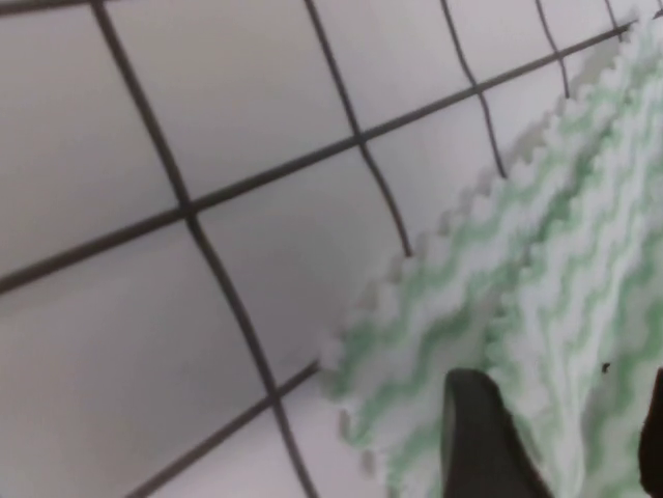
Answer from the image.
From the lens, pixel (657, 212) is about 230 mm away.
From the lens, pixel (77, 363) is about 98 mm away.
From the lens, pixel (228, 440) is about 113 mm away.
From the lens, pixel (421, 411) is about 142 mm away.
